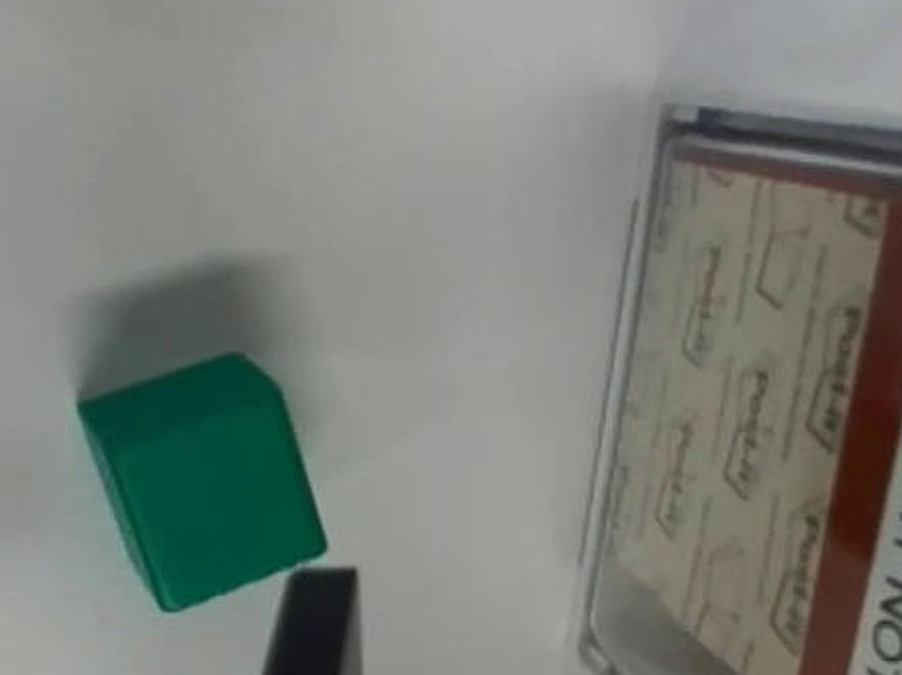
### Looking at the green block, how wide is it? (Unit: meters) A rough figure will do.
My estimate is 0.03 m.

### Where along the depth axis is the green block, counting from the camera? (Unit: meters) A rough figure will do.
Roughly 0.24 m.

